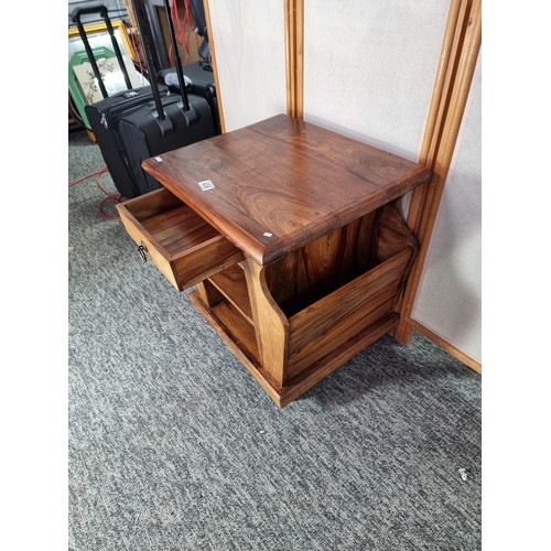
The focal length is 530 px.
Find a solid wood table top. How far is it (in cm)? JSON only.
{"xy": [282, 183], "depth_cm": 120.4}
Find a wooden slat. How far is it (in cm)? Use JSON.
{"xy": [344, 313], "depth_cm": 135.4}
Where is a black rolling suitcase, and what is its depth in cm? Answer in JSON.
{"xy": [111, 108], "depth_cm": 205.1}
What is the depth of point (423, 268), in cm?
143.2
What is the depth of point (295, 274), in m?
1.37
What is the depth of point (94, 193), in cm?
246.5
